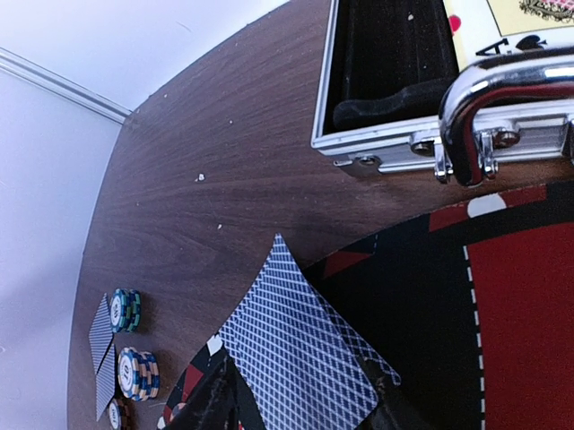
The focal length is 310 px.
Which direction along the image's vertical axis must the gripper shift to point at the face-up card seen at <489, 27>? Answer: up
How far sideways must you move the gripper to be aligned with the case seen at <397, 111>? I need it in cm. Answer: right 3.2cm
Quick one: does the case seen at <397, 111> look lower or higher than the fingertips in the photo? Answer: higher
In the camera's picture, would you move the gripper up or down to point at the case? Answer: up
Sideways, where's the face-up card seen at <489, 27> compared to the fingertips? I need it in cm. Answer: right 7.2cm
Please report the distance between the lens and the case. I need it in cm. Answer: 8.9cm
